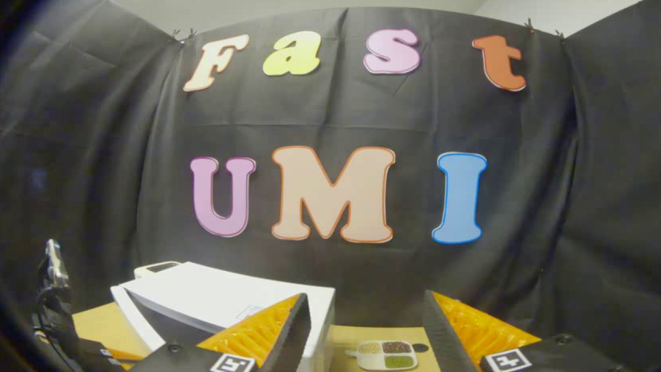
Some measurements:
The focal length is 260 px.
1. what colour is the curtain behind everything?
Black
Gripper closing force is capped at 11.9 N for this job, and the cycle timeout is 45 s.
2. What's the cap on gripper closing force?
The gripper closing force is capped at 11.9 N.
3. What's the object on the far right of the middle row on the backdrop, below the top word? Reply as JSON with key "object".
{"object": "letter I cutout"}
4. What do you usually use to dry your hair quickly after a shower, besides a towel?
A hair dryer
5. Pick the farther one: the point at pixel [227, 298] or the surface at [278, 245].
the surface at [278, 245]
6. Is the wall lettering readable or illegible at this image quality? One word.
Readable
